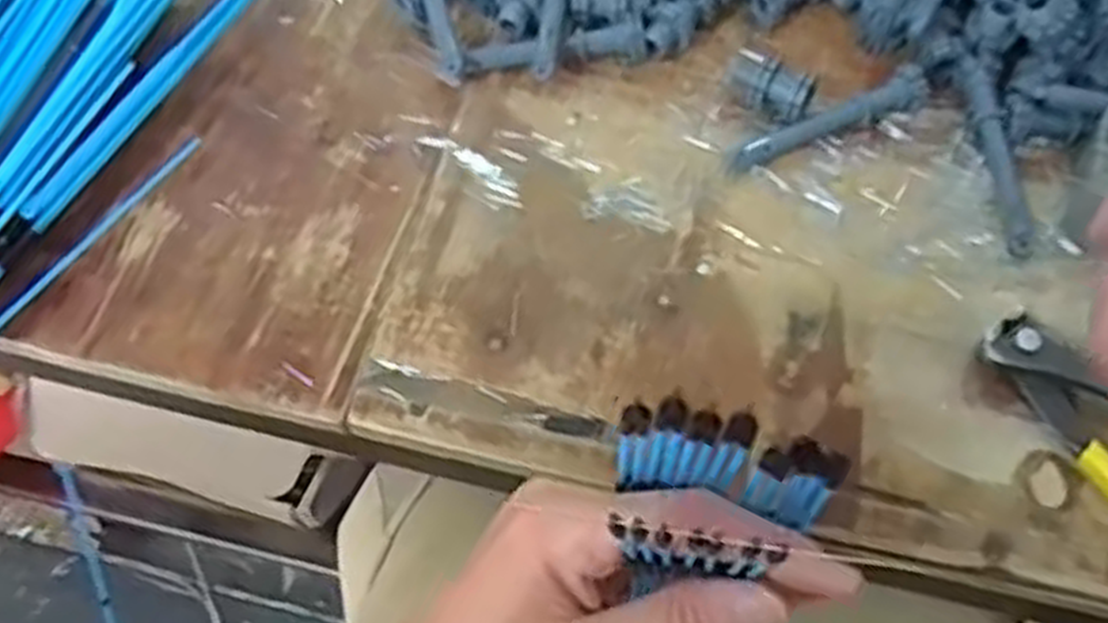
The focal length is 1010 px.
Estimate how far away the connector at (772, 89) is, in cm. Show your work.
Edge pixels: (729, 65), (809, 107)
True size ≈ 4.1 cm
Apparent size = √((809 - 729)² + (107 - 65)²) = 90 px
Distance from the camera = focal length · true size / apparent size = 1010 · 4.1 / 90 = 46.0 cm
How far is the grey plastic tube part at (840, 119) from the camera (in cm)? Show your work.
Edge pixels: (731, 173), (925, 77)
True size ≈ 9.6 cm
Apparent size = √((925 - 731)² + (173 - 77)²) = 216 px
Distance from the camera = focal length · true size / apparent size = 1010 · 9.6 / 216 = 44.9 cm
